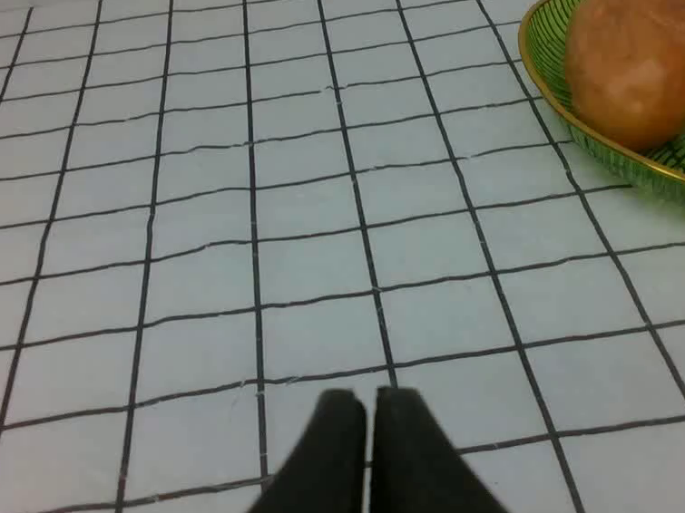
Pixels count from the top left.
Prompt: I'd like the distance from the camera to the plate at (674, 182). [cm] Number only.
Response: 30.1

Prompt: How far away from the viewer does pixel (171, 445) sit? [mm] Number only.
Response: 271

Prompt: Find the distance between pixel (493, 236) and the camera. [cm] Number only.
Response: 32.9

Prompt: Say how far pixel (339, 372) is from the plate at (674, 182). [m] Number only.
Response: 0.141

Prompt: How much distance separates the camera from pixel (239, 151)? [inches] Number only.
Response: 15.3

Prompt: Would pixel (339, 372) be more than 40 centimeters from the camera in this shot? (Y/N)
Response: N

